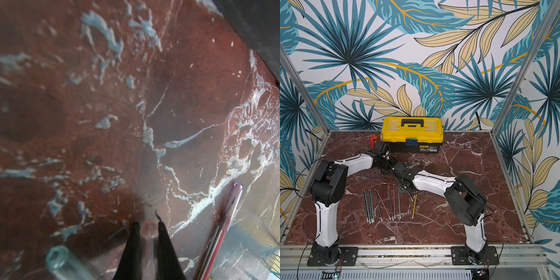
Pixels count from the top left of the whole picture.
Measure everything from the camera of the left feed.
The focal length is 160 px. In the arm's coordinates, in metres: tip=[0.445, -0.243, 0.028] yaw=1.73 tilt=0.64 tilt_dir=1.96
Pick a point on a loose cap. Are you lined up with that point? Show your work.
Loose cap: pixel (61, 260)
Going straight down, the gripper lands at: (143, 222)
Offset right in the picture: about -0.046 m
Offset up in the picture: about 0.005 m (as if seen from straight overhead; perspective puts the point's pixel below the landing spot)
Picture right, in the arm's axes = (cos(yaw), sin(yaw)) = (cos(1.73), sin(1.73)) = (-0.159, 0.987)
Picture up, in the arm's axes = (-sin(yaw), cos(yaw)) = (-0.987, -0.159)
Move = offset right * picture right + offset up * picture up = -0.046 * (-0.159, 0.987) + 0.005 * (-0.987, -0.159) = (0.002, -0.046) m
Goal = tip + move = (0.445, -0.243) + (0.002, -0.046) = (0.447, -0.289) m
Length of the move = sqrt(0.002^2 + (-0.046)^2) = 0.046 m
Lined up (within 0.02 m)? 0.046 >= 0.02, so no
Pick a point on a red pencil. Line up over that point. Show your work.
Red pencil: pixel (216, 247)
Going straight down, the gripper lands at: (143, 222)
Offset right in the picture: about 0.084 m
Offset up in the picture: about -0.074 m
Picture right, in the arm's axes = (cos(yaw), sin(yaw)) = (cos(1.73), sin(1.73)) = (-0.159, 0.987)
Picture up, in the arm's axes = (-sin(yaw), cos(yaw)) = (-0.987, -0.159)
Move = offset right * picture right + offset up * picture up = 0.084 * (-0.159, 0.987) + (-0.074) * (-0.987, -0.159) = (0.060, 0.095) m
Goal = tip + move = (0.445, -0.243) + (0.060, 0.095) = (0.505, -0.148) m
Length of the move = sqrt(0.060^2 + 0.095^2) = 0.112 m
Lined up before moving (within 0.02 m)? 0.112 >= 0.02, so no
